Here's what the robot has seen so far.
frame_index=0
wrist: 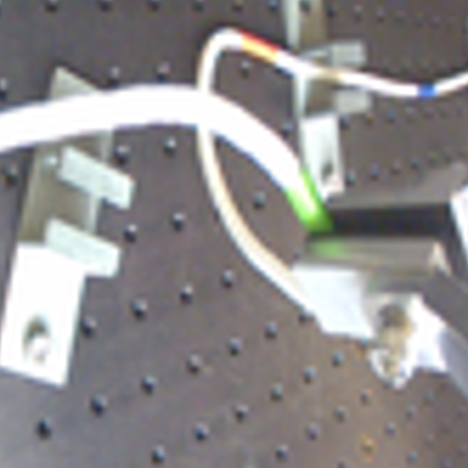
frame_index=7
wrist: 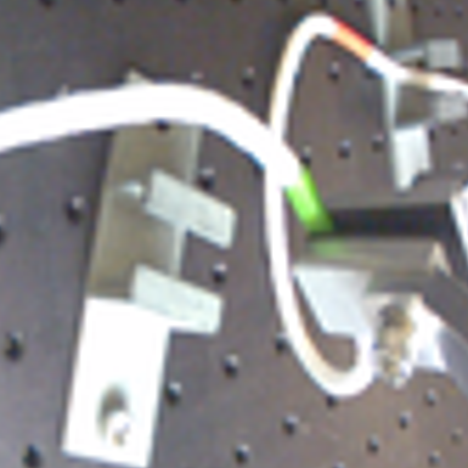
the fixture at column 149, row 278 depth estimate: 6 in
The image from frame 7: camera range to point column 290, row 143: 9 in
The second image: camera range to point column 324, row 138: 9 in
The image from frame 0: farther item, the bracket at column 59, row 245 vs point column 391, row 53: point column 391, row 53
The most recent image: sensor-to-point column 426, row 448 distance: 11 in
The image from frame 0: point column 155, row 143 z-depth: 10 in
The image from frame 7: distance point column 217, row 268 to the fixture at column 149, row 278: 2 in
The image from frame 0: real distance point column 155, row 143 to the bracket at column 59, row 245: 3 in
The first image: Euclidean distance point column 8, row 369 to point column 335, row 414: 8 in
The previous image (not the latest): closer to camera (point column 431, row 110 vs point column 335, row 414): point column 335, row 414
